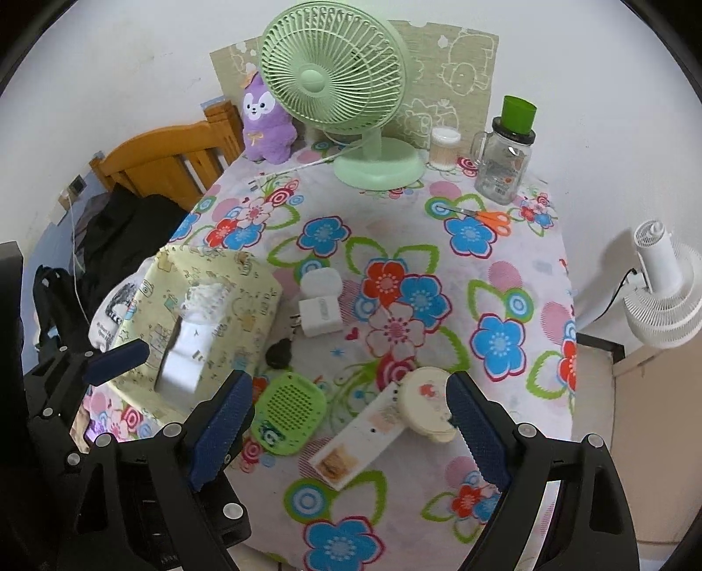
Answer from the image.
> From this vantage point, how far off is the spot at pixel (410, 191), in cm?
42.7 cm
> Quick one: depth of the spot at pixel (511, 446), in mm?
61 mm
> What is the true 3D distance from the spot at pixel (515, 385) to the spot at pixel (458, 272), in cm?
16.5 cm
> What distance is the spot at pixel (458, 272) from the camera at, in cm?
34.0 cm
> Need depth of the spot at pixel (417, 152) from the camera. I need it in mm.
453 mm
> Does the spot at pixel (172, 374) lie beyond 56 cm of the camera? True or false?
false
